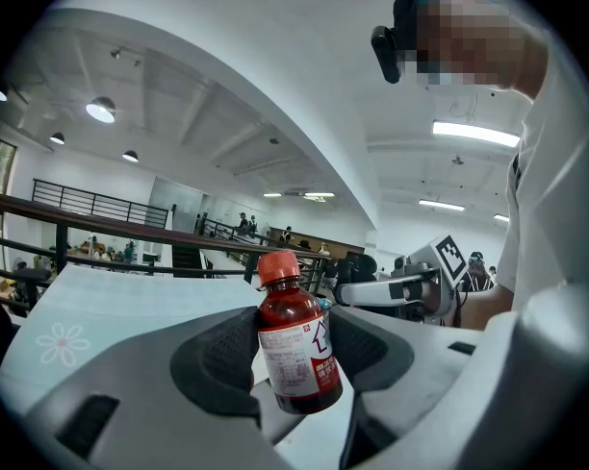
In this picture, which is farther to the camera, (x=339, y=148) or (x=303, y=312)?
(x=339, y=148)

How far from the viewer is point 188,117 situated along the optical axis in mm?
2902

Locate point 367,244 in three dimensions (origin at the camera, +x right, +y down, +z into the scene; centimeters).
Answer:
(269.4, 35.2, 507.4)

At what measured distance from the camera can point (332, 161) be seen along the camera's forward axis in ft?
5.89

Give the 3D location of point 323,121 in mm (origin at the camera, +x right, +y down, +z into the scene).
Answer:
(372, -1439, 1560)

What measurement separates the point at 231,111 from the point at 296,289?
425.9 centimetres

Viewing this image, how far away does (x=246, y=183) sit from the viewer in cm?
642.4

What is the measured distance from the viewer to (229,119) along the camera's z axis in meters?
3.00

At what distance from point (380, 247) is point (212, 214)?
707.8 cm

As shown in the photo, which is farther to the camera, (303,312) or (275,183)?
(275,183)

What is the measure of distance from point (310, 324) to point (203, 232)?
23.354 ft

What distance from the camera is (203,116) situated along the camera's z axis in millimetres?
2899

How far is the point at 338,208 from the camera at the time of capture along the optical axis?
19.028ft

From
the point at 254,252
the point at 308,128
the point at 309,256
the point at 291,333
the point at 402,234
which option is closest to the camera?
the point at 291,333

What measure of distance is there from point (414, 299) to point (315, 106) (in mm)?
2031

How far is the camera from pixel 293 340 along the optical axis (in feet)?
0.25

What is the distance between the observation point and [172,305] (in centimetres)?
45.1

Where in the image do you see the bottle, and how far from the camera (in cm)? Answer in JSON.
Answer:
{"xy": [294, 349], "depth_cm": 7.3}
